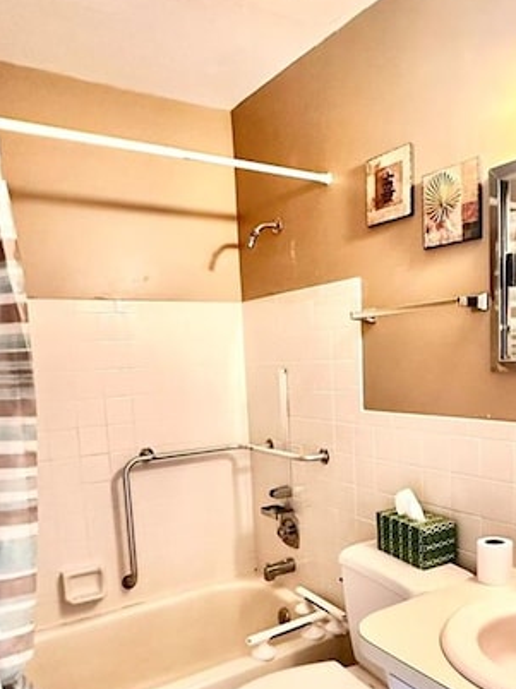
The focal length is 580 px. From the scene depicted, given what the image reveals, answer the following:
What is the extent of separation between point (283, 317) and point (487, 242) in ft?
3.17

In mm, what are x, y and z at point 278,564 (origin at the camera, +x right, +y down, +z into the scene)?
(92, 926, 2275)

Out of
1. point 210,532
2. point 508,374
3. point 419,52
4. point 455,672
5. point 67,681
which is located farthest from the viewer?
point 210,532

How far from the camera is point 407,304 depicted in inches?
67.6

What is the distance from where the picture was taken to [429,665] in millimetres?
938

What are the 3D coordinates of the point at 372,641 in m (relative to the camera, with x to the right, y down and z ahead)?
(0.23, 0.59, 1.05)

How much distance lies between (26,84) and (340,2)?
44.2 inches

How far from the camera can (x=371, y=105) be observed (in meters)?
1.88

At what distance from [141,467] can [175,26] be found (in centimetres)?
153

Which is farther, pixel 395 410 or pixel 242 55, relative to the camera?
pixel 242 55

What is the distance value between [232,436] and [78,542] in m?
0.76

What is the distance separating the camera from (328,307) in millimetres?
2039

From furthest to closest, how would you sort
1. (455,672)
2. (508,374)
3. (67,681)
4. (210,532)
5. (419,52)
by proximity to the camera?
(210,532) → (67,681) → (419,52) → (508,374) → (455,672)

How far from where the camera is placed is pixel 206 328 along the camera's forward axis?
2.52m

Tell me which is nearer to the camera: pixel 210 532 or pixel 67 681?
pixel 67 681

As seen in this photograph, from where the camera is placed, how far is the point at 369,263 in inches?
73.5

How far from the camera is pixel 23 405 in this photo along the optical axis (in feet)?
5.26

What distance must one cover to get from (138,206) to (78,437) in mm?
933

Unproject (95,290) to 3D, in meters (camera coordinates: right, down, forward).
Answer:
(-0.60, -0.17, 2.33)

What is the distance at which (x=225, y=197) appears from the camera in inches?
102

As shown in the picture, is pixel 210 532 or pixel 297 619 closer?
pixel 297 619

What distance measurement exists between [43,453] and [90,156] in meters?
1.11

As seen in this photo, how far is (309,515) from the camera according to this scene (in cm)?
215
